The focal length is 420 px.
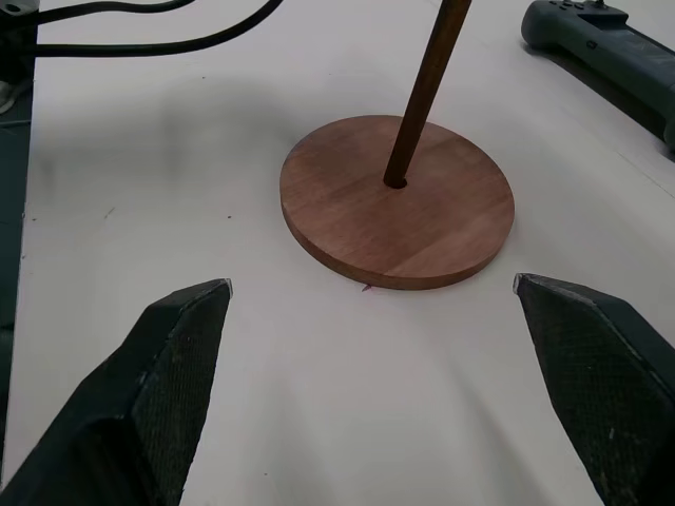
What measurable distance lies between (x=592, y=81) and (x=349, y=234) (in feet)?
0.981

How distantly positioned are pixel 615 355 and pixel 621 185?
0.881ft

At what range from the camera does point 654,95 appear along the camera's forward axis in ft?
1.006

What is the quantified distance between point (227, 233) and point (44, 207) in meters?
0.108

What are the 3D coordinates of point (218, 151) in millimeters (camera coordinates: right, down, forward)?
(-75, -67, 274)

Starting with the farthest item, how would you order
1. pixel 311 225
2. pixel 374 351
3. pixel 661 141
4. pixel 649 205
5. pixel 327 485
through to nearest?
pixel 661 141, pixel 649 205, pixel 311 225, pixel 374 351, pixel 327 485

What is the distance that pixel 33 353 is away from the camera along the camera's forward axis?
0.606 feet

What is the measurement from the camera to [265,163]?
26.9 centimetres

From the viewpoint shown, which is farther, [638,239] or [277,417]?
[638,239]

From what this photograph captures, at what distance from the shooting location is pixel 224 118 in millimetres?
294

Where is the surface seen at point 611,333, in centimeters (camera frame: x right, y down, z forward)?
(4.7, 1.4, 6.9)

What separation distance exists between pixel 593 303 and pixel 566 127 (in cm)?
29.9

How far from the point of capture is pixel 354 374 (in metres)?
0.186

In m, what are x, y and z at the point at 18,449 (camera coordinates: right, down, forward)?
(-0.123, 0.077, 0.161)

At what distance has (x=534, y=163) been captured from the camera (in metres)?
0.287

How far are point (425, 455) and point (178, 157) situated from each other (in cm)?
22.3

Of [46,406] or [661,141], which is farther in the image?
[661,141]

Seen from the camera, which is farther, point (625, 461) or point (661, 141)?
point (661, 141)

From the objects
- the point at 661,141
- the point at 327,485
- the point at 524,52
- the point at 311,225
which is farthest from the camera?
the point at 524,52

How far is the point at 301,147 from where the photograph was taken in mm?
267

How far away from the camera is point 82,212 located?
236 mm

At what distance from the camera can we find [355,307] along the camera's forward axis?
0.209 m

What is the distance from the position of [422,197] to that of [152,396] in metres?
0.208
